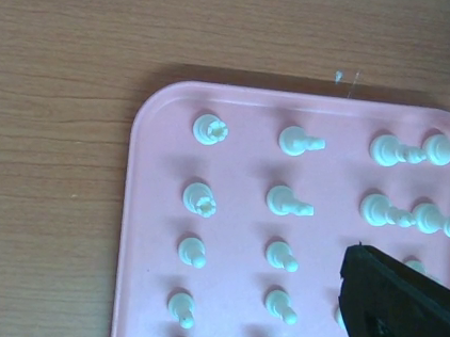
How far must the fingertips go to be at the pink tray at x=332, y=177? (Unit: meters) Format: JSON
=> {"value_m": 0.196}
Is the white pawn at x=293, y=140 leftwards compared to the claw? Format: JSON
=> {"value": false}
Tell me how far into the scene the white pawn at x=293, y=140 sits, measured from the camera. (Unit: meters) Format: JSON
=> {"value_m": 0.249}
